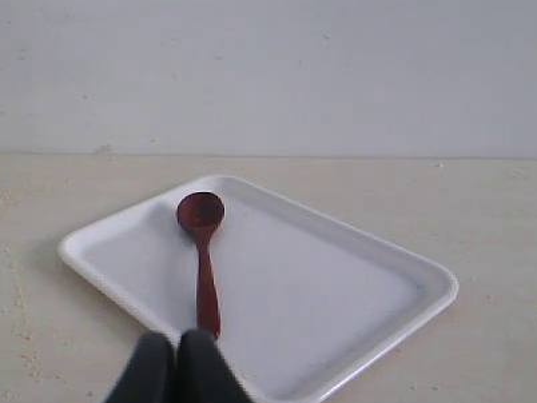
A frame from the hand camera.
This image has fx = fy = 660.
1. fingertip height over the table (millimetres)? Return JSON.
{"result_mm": 204}
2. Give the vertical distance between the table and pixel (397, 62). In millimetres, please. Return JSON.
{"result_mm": 99}
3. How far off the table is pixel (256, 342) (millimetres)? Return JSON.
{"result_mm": 0}
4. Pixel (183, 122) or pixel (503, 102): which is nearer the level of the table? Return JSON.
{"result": "pixel (183, 122)"}
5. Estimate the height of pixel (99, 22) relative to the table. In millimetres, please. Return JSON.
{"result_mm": 143}
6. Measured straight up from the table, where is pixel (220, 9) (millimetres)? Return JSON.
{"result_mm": 153}
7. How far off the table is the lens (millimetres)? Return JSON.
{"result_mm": 289}
